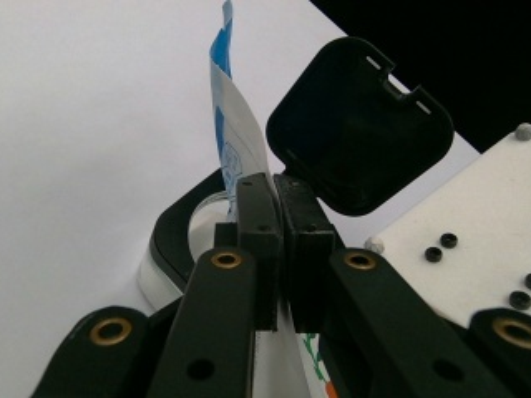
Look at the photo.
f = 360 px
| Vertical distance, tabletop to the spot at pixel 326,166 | 10.5 centimeters |
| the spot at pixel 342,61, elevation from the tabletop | 14.7 centimeters |
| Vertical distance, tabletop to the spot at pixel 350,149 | 12.1 centimeters |
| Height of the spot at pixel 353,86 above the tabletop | 14.3 centimeters |
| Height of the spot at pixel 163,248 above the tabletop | 8.0 centimeters |
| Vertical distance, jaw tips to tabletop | 14.7 centimeters |
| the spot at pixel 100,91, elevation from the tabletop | 0.0 centimeters |
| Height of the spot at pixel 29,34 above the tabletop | 0.0 centimeters |
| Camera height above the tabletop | 23.7 centimeters |
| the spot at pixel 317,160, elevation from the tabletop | 10.4 centimeters |
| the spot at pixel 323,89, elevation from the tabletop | 13.3 centimeters |
